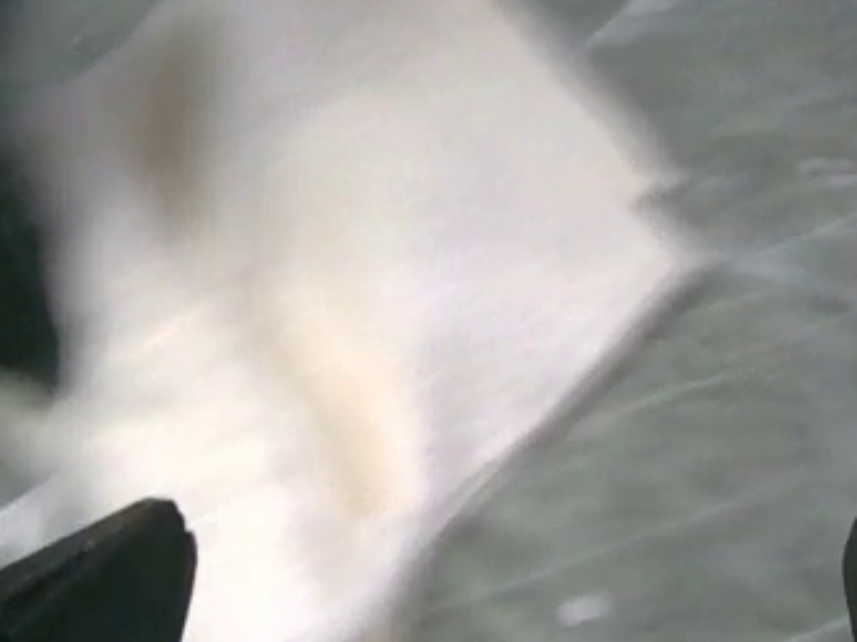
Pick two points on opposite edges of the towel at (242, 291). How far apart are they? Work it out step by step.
Physical span ≈ 15.5 cm
Opposite edges: (21, 135), (499, 474)
Span in the image = √((499 - 21)² + (474 - 135)²) = 586 px
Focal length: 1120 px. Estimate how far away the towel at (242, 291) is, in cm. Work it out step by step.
Distance = focal length · physical span / span in the image = 1120 · 15.5 / 586 = 29.6 cm
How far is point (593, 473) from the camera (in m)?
0.31
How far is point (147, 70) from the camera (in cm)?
29.2
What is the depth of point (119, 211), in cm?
27.8
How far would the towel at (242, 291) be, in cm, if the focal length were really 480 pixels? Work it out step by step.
Distance = focal length · physical span / span in the image = 480 · 15.5 / 586 = 12.7 cm
